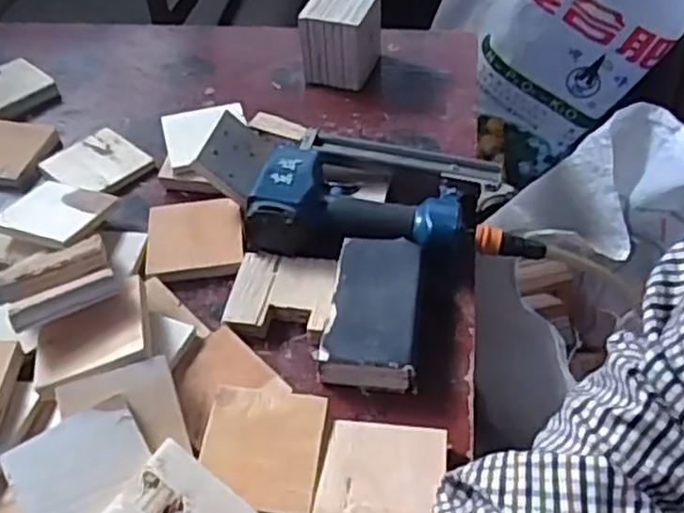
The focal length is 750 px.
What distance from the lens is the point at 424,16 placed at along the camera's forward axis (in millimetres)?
1819

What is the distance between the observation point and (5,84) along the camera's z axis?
0.881 m

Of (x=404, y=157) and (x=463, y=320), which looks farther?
(x=404, y=157)

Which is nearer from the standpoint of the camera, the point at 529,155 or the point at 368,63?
the point at 368,63

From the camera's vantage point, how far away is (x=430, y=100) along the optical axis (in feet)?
2.847

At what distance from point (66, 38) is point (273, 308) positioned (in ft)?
1.849

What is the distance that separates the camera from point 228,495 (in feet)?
1.647

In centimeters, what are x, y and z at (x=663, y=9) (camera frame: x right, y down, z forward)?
(48.7, -37.4, 111.4)

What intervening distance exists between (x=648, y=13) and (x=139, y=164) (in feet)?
2.675

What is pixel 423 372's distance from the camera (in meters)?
0.613

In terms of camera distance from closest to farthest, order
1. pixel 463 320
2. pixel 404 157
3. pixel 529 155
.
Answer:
pixel 463 320
pixel 404 157
pixel 529 155

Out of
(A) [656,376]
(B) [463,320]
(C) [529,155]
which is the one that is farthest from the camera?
(C) [529,155]

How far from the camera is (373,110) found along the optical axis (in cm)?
85.7

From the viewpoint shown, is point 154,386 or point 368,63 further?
point 368,63

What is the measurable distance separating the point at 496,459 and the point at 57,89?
2.372ft

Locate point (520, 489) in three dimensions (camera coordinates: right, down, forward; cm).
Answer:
(8.8, 11.5, 37.8)

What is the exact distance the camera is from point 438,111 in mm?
854

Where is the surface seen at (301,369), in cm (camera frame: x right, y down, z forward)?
(-3.4, 9.3, 62.4)

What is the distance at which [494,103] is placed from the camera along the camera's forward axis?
1.369m

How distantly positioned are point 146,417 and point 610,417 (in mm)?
327

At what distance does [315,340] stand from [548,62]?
2.763ft

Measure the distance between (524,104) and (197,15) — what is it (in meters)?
1.725

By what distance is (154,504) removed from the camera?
503 mm
